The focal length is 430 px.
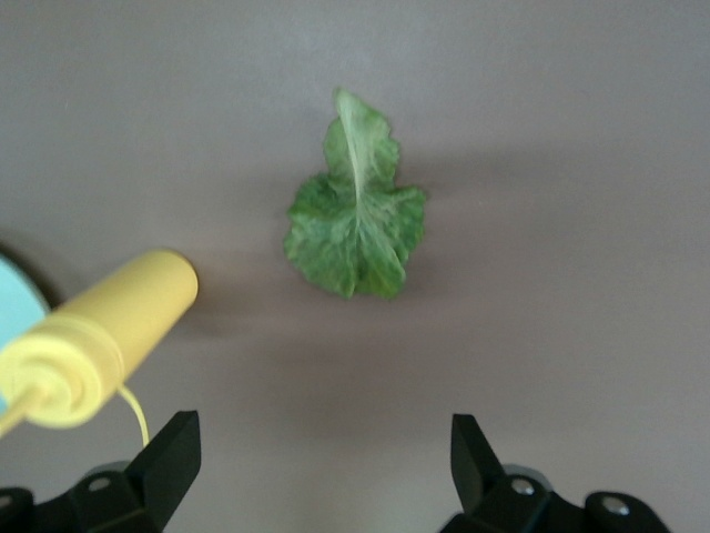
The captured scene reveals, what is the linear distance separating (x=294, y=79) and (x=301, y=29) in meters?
0.036

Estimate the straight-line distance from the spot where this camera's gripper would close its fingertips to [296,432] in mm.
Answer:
318

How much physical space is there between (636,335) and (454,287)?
0.598 feet

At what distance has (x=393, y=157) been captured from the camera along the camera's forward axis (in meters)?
0.345

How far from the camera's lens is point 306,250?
1.240ft

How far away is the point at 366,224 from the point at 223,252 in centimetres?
13.4

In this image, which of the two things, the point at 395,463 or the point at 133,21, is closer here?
the point at 133,21

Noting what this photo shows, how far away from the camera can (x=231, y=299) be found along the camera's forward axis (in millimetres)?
405

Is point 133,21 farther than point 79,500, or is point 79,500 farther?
point 133,21

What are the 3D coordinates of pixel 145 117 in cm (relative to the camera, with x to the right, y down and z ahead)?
(-17.4, -12.4, 35.0)

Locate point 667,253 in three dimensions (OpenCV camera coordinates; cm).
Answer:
(27.3, -1.3, 37.6)

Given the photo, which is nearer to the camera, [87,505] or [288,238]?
[87,505]

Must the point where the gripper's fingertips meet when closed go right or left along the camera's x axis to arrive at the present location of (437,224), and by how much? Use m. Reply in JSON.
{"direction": "right", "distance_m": 0.080}

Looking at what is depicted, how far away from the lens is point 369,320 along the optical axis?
40.8 cm

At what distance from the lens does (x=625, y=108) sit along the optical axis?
33.6 centimetres

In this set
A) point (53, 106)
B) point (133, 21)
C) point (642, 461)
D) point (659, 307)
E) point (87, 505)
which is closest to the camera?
point (87, 505)

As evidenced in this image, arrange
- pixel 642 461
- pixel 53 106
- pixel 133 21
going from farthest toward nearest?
pixel 642 461
pixel 53 106
pixel 133 21

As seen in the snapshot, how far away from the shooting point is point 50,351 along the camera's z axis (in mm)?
235

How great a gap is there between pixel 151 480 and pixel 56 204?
0.358 meters

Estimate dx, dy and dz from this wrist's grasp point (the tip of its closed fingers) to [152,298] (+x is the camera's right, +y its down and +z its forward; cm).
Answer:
(-14.1, -3.8, 15.3)

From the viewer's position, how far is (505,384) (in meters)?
0.427

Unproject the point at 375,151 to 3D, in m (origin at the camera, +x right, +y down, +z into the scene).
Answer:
(0.014, -0.092, 0.339)

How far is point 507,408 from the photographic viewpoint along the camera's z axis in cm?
43.6

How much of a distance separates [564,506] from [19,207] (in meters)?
0.462

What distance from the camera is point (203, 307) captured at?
408 millimetres

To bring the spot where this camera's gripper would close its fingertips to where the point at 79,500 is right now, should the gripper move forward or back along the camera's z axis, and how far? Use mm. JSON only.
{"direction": "back", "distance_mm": 63}

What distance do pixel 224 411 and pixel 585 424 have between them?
1.233 feet
